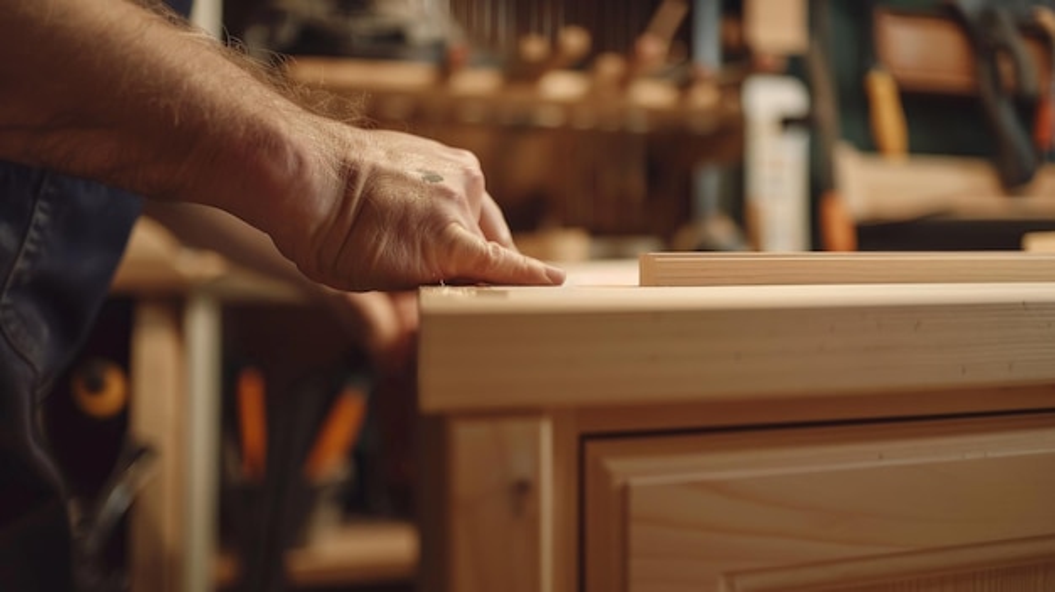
Input: Not the length, the width: how wide is the tool with orange handle located at (251, 424)?
Output: 0.04 meters.
Input: Give me the depth of the tool with orange handle located at (251, 424).
Output: 1.26 meters.
Input: I want to know how far the wooden shelf located at (519, 98) is from the camera.
Output: 1.36 meters.
